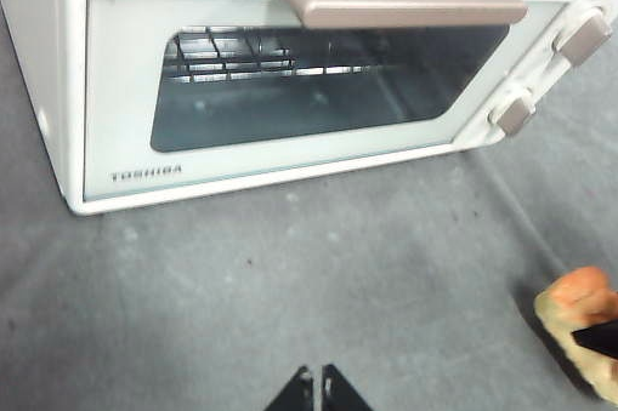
[request] how far is the handle seen at [327, 0] off the gripper line vertically in the hand cam
Roughly is fine.
[reply] up: 88 mm
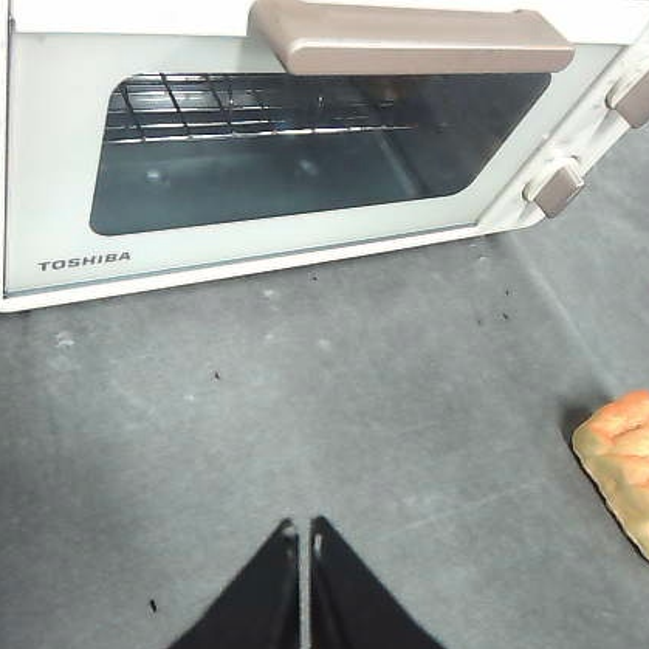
[request] how far is the handle seen at [316, 37] off the gripper line vertically in the hand cam
Roughly is fine.
[reply] up: 92 mm
